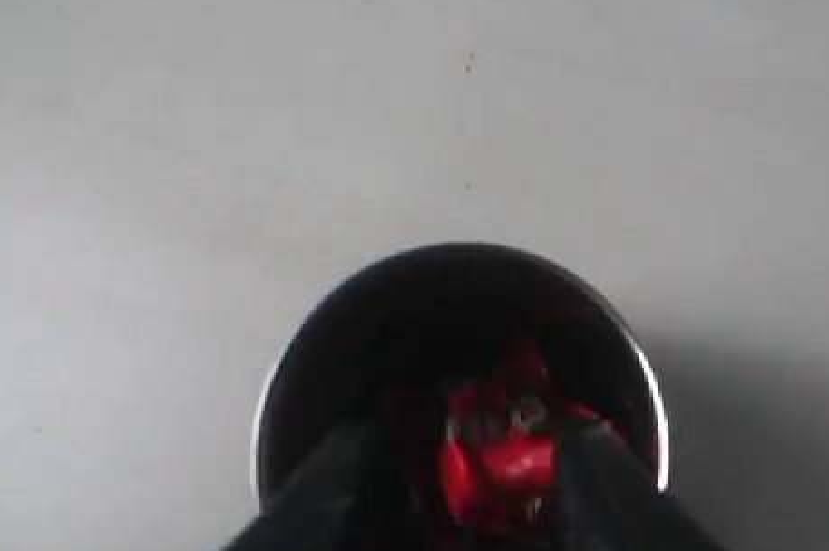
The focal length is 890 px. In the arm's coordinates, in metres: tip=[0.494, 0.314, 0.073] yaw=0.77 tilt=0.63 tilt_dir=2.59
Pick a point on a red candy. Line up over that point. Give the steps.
Red candy: pixel (505, 464)
Where the gripper would land: (507, 478)
Offset right in the picture ≈ -0.001 m
Offset up in the picture ≈ 0.002 m
Picture right, in the arm's axes = (cos(yaw), sin(yaw)) = (cos(0.77), sin(0.77)) = (0.718, 0.696)
Picture up, in the arm's axes = (-sin(yaw), cos(yaw)) = (-0.696, 0.718)
Move = offset right · picture right + offset up · picture up = -0.001 · (0.718, 0.696) + 0.002 · (-0.696, 0.718) = (-0.002, 0.001) m
Goal = tip + move = (0.494, 0.314) + (-0.002, 0.001) = (0.492, 0.315) m
Length of the move = √((-0.002)² + 0.001²) = 0.002 m
Lined up before moving (within 0.02 m)? 0.002 < 0.02, so yes
